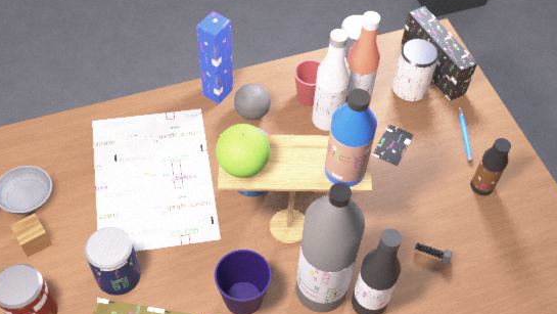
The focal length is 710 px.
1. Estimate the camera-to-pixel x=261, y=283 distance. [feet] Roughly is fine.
The camera is 4ft from pixel x=261, y=283.
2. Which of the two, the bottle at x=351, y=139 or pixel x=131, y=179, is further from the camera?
Pixel x=131, y=179 sits farther back.
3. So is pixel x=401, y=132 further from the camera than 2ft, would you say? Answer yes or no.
Yes.
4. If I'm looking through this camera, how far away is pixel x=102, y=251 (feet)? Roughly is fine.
Somewhere near 4ft.
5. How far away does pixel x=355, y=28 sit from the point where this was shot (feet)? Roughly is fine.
Its depth is about 5ft.
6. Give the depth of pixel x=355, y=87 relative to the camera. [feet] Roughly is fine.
Around 4ft.
